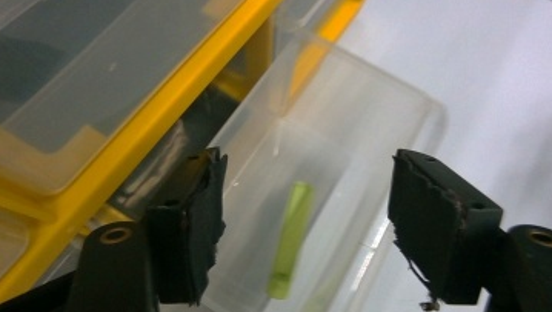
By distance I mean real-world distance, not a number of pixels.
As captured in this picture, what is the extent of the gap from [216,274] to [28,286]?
0.396 ft

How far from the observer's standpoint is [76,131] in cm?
9.5

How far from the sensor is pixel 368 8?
29.7cm

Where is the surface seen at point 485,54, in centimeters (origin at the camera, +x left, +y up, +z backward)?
(-17.8, 8.7, -28.4)

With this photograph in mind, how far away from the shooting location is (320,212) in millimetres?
227

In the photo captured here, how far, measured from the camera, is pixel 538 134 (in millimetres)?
257

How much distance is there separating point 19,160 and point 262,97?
102mm

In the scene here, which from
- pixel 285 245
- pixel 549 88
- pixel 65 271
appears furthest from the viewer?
pixel 549 88

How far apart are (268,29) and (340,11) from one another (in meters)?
0.13

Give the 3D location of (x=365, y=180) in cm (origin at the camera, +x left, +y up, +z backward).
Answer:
(-6.3, -1.8, -23.7)

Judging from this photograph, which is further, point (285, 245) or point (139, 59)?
point (285, 245)

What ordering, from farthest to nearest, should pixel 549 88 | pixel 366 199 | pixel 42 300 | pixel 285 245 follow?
pixel 549 88 > pixel 366 199 > pixel 285 245 > pixel 42 300

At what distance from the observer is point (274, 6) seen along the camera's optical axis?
0.483ft

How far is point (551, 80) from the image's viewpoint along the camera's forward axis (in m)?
0.28

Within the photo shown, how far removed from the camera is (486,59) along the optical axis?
11.11 inches

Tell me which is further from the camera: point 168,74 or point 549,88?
point 549,88

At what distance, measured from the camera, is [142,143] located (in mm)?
113

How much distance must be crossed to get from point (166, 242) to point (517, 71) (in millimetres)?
319

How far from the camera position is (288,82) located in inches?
7.33

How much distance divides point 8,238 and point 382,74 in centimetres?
14.4

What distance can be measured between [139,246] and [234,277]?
15.4cm

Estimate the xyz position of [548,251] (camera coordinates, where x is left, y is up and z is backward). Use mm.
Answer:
(-53, -18, -63)

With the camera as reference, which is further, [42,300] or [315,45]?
[315,45]
